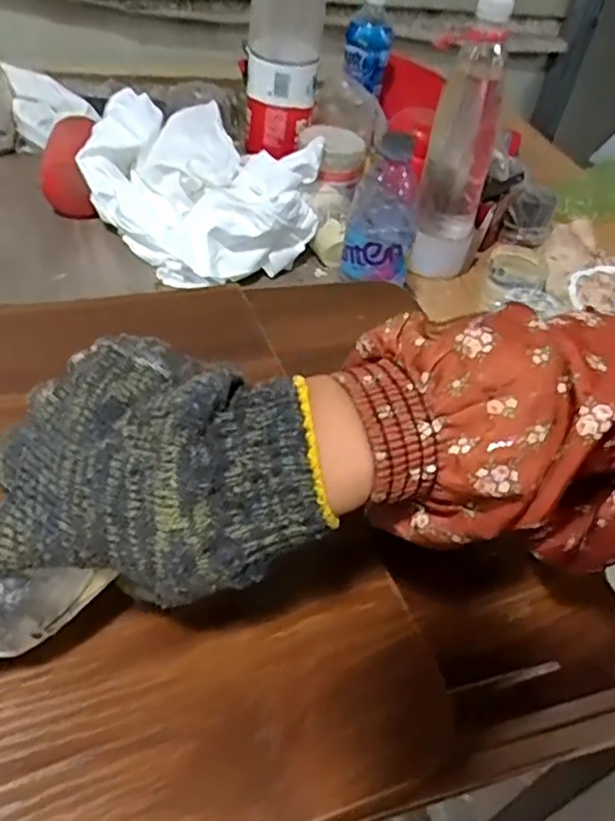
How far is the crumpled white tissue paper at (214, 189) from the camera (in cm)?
73.9
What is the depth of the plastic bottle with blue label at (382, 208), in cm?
61.8
